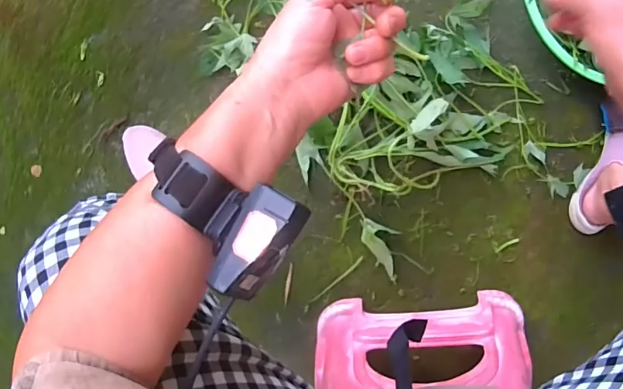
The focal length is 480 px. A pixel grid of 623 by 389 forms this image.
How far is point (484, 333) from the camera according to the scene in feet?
2.064

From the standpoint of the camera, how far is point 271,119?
0.971ft

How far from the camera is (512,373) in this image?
558mm

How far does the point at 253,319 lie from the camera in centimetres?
84.8

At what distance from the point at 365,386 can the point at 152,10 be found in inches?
28.43

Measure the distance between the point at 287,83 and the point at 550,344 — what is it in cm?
71.9

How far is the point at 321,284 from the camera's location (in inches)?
31.94

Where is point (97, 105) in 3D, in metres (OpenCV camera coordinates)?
(-0.414, -0.176, 0.848)

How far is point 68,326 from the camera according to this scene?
0.815 ft

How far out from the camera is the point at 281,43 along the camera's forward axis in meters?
0.296

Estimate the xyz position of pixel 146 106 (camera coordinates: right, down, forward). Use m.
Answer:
(-0.307, -0.164, 0.840)

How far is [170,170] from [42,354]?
137mm

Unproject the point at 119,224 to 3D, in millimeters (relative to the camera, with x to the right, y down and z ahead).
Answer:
(-115, 17, 270)

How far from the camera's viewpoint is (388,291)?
78.8cm

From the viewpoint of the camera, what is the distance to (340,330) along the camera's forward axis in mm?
729
